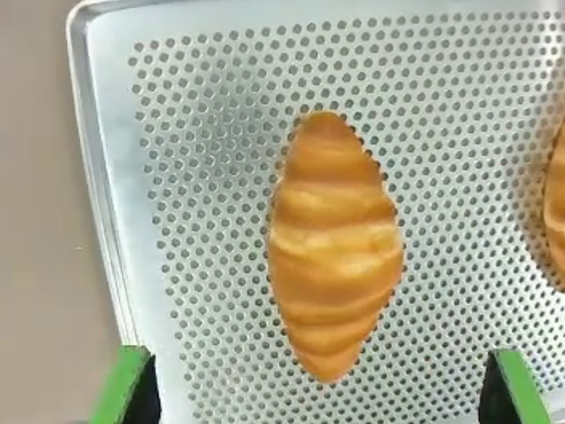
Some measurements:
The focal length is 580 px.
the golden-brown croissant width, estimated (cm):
6.8
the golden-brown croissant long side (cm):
14.6
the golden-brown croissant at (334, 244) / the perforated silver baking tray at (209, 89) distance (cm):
10.2
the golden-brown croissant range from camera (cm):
27.4
